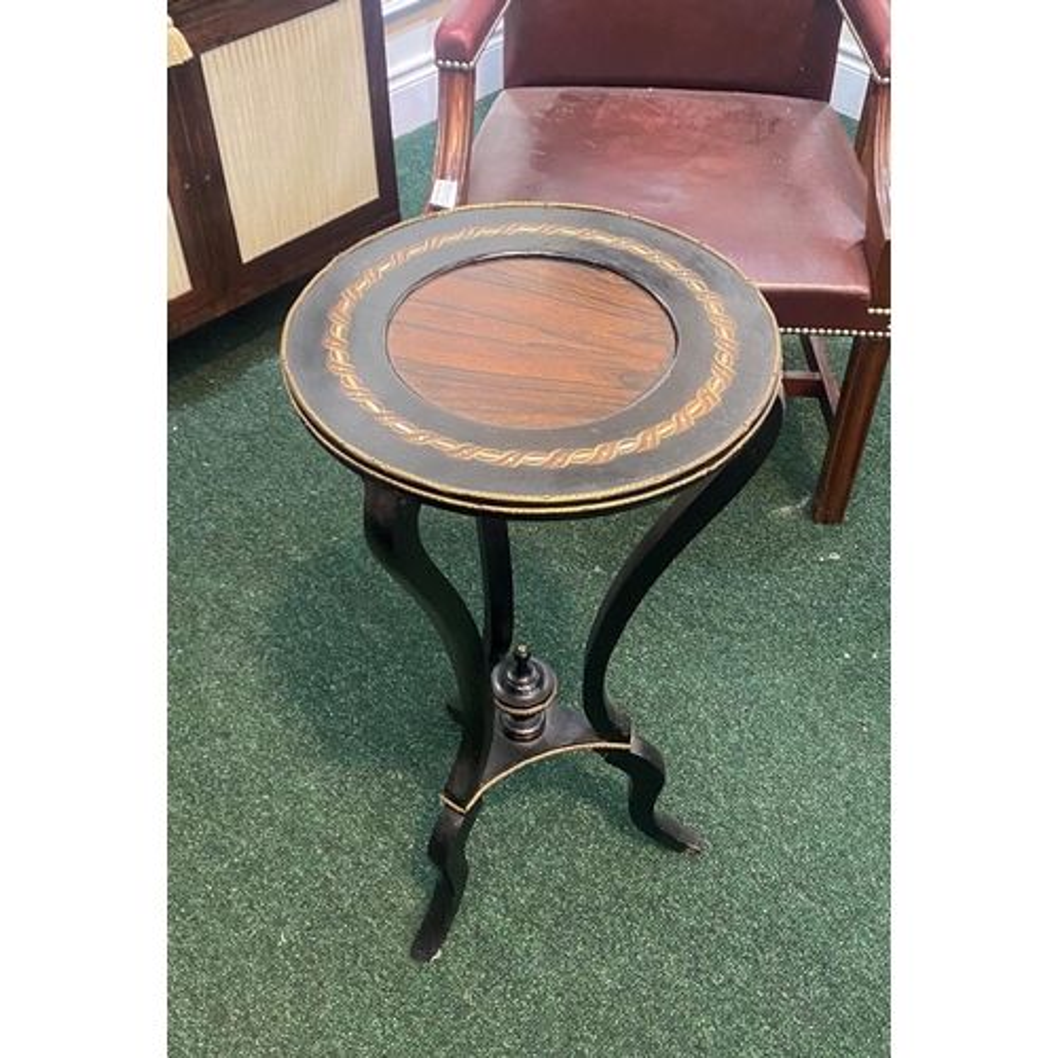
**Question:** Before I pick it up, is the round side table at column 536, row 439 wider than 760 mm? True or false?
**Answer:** False.

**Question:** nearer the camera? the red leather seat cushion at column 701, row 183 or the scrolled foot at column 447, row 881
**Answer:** scrolled foot

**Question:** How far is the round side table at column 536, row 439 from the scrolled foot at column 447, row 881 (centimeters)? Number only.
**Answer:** 58.5

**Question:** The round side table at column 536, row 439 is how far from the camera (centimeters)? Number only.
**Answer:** 137.4

